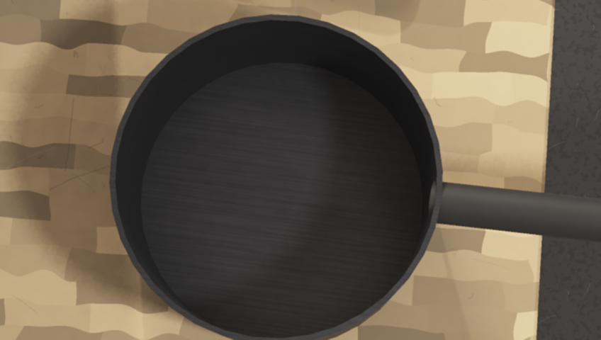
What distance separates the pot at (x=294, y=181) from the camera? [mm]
934
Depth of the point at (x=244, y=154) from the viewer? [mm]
937
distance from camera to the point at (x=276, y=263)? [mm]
928
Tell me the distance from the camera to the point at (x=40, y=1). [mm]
957
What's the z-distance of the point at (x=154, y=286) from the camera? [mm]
836
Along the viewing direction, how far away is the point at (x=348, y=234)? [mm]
929
